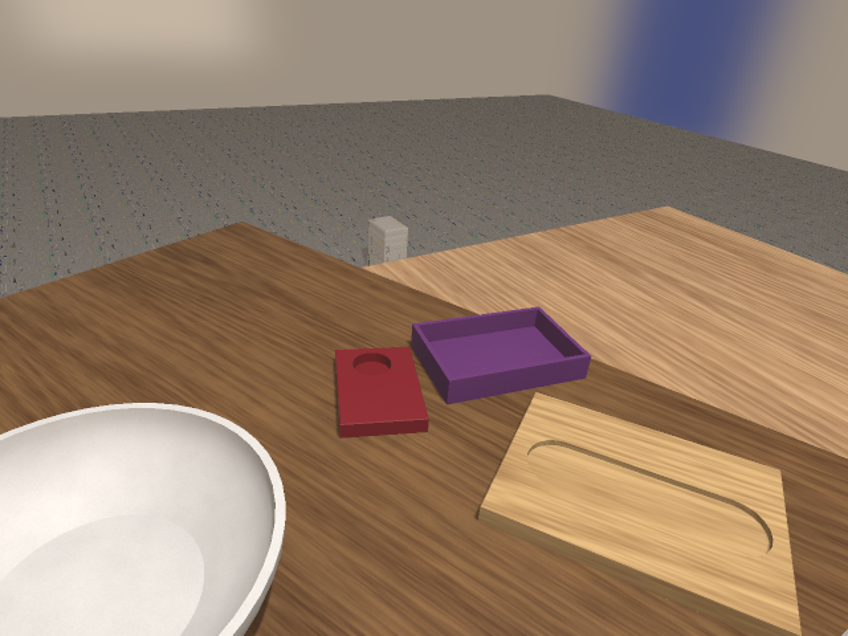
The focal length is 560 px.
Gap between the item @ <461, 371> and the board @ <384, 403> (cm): 0.7
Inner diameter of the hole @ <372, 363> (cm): 2.6
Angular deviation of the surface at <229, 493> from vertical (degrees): 48
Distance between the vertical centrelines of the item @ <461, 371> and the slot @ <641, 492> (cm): 14.0
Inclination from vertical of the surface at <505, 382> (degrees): 0
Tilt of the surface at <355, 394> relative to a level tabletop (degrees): 0
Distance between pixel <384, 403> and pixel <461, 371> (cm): 6.9
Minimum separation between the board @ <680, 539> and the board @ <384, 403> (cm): 4.9
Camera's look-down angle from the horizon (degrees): 31
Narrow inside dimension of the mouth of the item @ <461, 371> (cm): 6.4
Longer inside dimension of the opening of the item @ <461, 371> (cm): 9.9
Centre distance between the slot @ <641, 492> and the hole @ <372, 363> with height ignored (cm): 17.9
